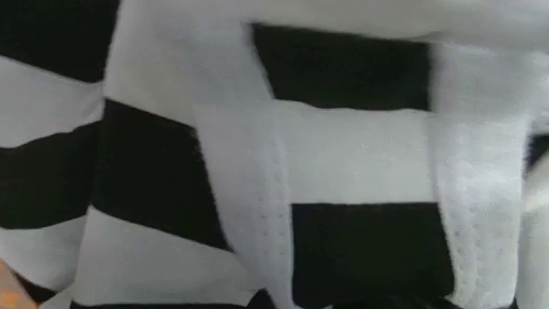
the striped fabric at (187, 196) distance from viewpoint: 4.6in
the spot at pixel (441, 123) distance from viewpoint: 4.3in
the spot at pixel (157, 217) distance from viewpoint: 4.7in
